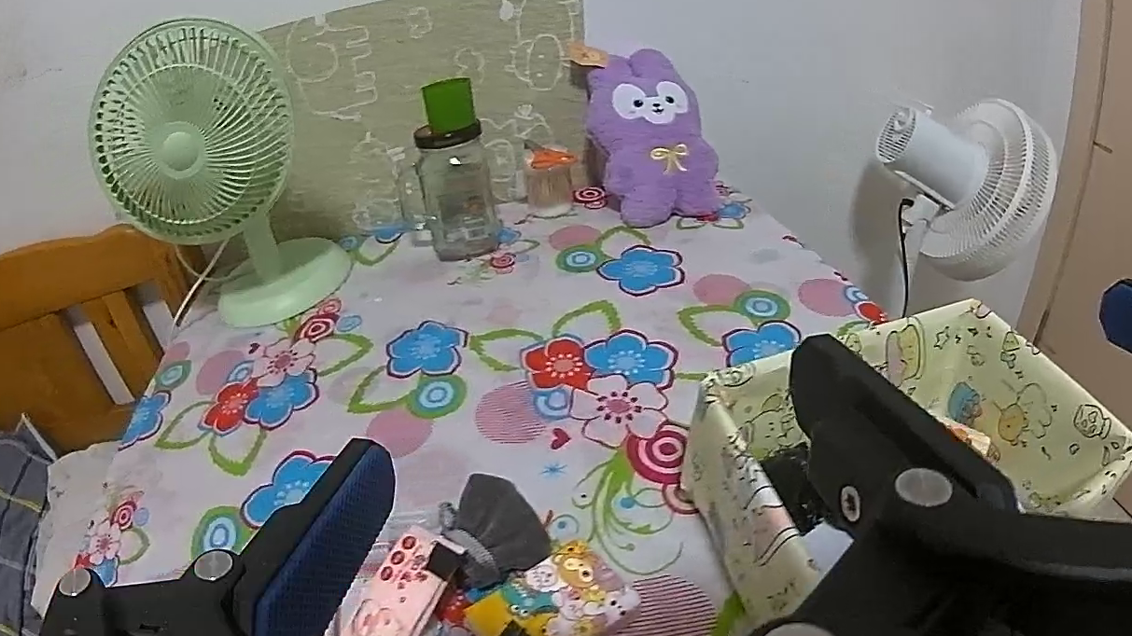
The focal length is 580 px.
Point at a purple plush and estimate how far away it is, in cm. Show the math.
Position in the image: (640, 115)
Edges: (606, 151), (700, 123)
Apparent span = sqrt((700 - 606)**2 + (151 - 123)**2) = 98 px
Real span ~ 11.5 cm
Depth = focal length * real span / apparent span = 580 * 11.5 / 98 = 68.1 cm
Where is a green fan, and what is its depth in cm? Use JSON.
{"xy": [189, 127], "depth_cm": 36.3}
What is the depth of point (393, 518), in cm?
31.5
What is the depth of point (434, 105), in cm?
52.9
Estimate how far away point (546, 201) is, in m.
0.68
